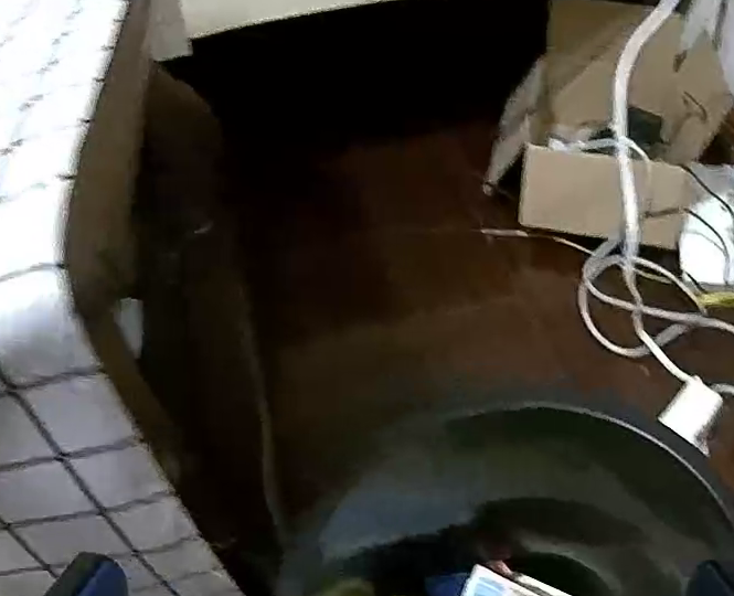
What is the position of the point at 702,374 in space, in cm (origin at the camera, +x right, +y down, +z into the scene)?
(34.8, 7.4, 64.2)

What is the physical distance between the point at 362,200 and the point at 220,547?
2.141 ft

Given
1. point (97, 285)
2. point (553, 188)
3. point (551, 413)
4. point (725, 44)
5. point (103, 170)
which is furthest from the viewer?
point (725, 44)

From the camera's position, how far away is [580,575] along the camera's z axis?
457 mm

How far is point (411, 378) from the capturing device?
68.2 centimetres

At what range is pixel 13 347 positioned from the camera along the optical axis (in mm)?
178

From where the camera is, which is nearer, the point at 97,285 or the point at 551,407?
the point at 97,285

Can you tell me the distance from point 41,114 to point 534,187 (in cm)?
62.2

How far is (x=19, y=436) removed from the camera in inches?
8.05

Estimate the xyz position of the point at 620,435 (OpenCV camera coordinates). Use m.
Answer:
(0.139, 0.074, 0.350)

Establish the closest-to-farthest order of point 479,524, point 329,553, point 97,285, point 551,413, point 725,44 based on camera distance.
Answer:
point 97,285 < point 329,553 < point 551,413 < point 479,524 < point 725,44

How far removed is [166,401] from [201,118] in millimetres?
292

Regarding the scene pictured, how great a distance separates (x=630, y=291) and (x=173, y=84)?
0.54 metres

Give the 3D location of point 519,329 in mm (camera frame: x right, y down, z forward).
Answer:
(163, 33, 716)

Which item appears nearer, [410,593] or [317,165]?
[410,593]

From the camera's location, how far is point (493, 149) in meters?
0.89

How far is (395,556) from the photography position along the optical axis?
1.335 ft

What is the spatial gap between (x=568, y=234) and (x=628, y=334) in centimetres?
17.3

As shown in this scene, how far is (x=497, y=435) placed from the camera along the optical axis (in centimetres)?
37.6

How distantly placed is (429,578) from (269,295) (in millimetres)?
415

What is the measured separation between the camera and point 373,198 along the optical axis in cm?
89.6

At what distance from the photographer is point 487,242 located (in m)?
0.82

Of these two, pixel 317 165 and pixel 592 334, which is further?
pixel 317 165
